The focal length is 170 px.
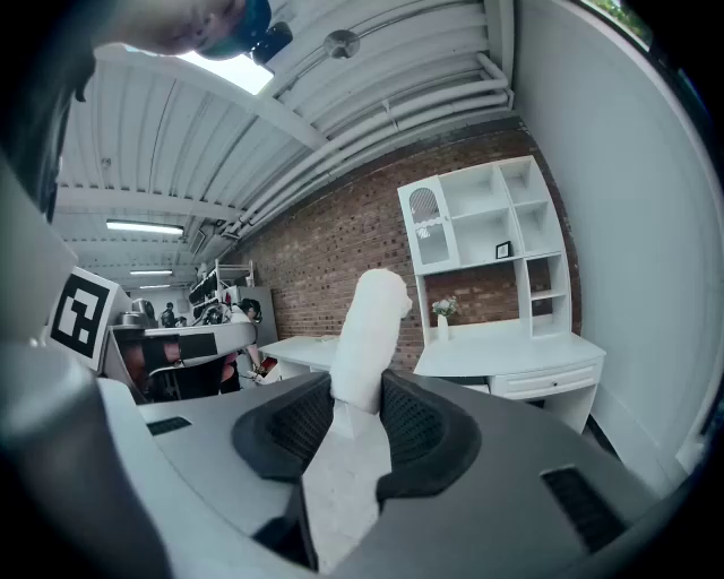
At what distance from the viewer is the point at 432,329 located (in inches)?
50.40

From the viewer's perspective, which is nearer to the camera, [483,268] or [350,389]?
[350,389]

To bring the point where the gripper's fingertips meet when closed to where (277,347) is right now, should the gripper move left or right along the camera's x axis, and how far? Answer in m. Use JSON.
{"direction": "left", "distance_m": 0.861}

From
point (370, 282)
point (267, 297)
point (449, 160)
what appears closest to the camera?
point (370, 282)

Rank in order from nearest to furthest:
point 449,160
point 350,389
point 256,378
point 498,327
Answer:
point 350,389 → point 498,327 → point 449,160 → point 256,378

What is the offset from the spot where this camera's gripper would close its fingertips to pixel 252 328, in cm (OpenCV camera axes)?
(-10.0, -0.8, 4.7)

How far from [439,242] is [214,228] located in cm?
359.3

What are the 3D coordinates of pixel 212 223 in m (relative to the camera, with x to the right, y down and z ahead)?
(-2.711, -1.130, 2.490)

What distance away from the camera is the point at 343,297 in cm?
179.4

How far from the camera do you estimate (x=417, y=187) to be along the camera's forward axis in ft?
3.49

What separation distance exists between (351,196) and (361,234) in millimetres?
464

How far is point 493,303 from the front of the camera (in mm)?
1115

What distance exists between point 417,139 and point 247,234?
10.282 ft

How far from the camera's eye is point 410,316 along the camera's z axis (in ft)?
4.78

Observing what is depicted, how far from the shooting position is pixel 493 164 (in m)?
0.81

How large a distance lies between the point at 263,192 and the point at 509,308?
10.758ft

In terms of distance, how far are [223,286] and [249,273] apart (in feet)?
1.74

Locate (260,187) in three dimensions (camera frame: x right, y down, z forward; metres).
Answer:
(-1.418, -1.413, 2.086)

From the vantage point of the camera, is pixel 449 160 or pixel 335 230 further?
pixel 335 230

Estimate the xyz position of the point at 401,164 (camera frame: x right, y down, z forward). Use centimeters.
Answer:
(41.3, -116.2, 143.0)

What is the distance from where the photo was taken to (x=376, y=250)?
159.6 centimetres

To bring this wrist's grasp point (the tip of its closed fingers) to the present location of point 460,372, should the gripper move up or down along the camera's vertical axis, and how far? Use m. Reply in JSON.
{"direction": "down", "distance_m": 0.371}

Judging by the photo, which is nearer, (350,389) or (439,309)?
(350,389)

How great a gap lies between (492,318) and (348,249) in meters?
1.45

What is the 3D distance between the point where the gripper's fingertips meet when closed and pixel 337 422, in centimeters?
164.7

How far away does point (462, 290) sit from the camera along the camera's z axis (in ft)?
4.05

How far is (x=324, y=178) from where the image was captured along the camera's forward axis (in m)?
1.70
